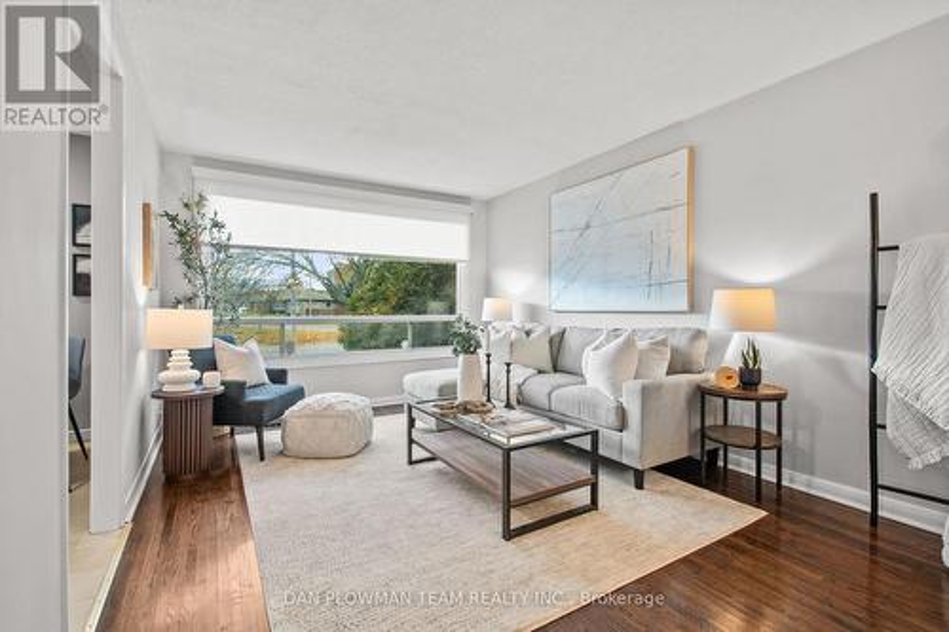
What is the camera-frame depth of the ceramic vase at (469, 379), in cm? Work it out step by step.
Edge pixels: (471, 353), (470, 401)
Physical size parallel to the image plane ≈ 32.2 cm
Size in pixels = √((471 − 470)² + (401 − 353)²) = 48 px
Focal length ≈ 460 px
Depth = focal length × physical size ÷ size in pixels = 460 × 32.2 ÷ 48 = 308.6 cm
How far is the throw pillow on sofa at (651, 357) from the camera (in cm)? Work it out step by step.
Edge pixels: (653, 336), (653, 379)
Physical size parallel to the image plane ≈ 30.5 cm
Size in pixels = 379 − 336 = 43 px
Depth = focal length × physical size ÷ size in pixels = 460 × 30.5 ÷ 43 = 326.3 cm
